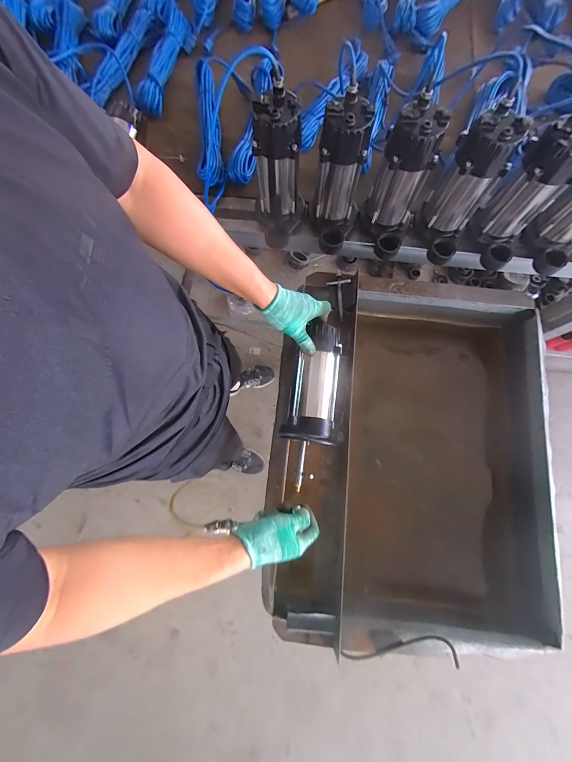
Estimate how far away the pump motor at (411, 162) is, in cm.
59.5
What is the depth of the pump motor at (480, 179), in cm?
58.8
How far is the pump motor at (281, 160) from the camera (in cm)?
59.6
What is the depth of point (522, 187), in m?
0.527
